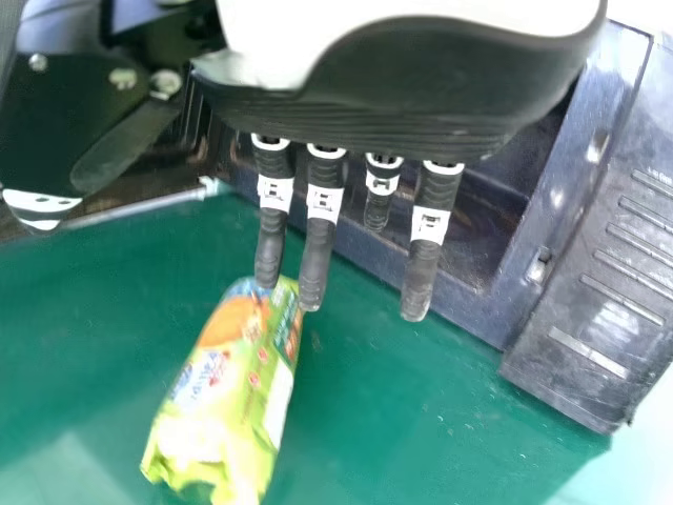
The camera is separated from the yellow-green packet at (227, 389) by 15 centimetres.
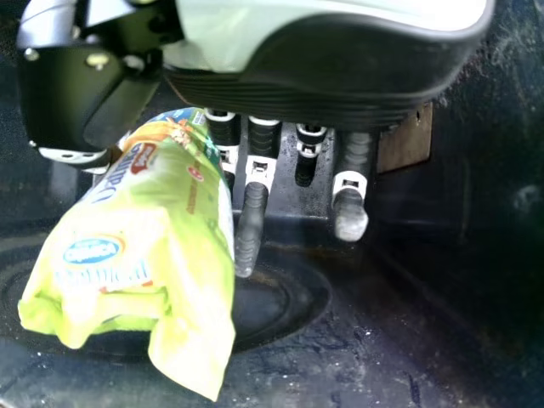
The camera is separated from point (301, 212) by 33 centimetres.
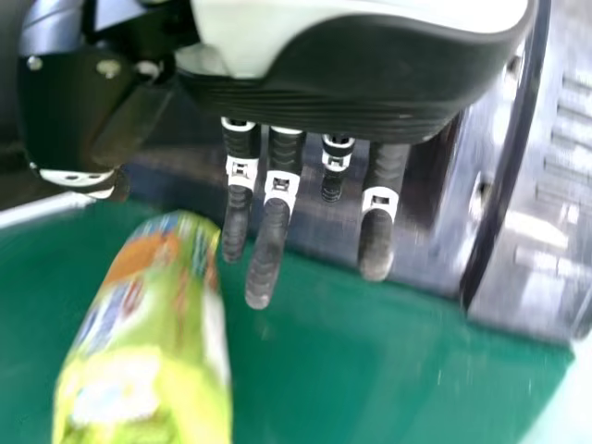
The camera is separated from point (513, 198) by 18 centimetres.
